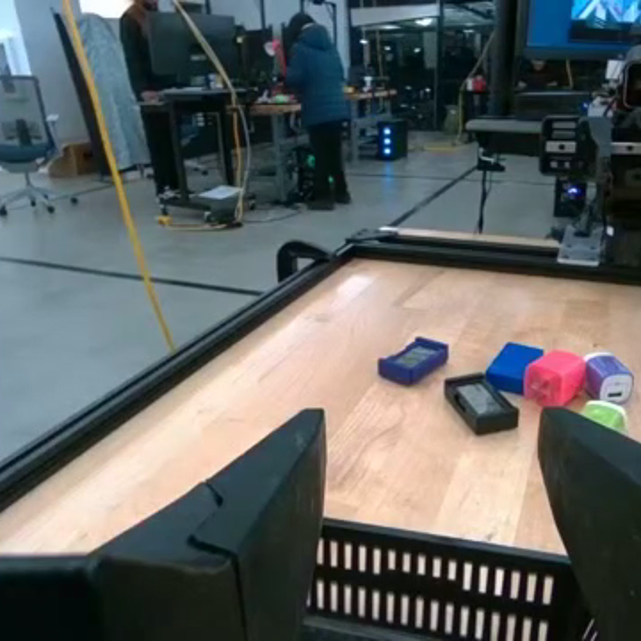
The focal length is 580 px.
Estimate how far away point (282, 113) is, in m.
4.31
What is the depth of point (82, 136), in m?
5.75
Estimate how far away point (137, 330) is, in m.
2.69
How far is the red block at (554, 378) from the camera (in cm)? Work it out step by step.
Physical size ≈ 4.5 cm
Edges: (526, 378), (583, 378)
Apparent size = 583 - 526 = 57 px
Distance from the camera = focal length * physical size / apparent size = 580 * 4.5 / 57 = 45.8 cm
